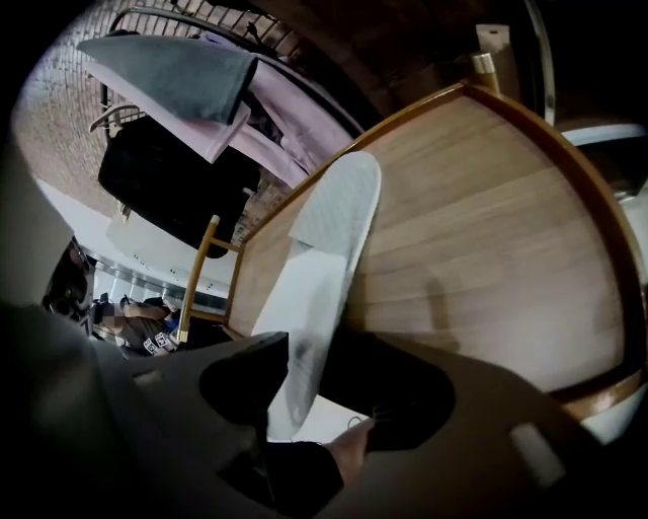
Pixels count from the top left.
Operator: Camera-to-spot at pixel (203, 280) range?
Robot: 1.524 m.
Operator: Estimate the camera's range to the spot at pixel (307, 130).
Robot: 0.257 m.
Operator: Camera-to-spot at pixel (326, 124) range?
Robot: 0.247 m.
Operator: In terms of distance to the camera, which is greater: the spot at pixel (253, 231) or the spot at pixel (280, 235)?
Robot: The spot at pixel (253, 231).
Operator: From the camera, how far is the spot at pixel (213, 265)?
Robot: 1.493 m.
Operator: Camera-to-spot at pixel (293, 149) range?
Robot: 0.333 m.
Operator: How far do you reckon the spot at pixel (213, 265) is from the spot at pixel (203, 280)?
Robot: 0.267 m.
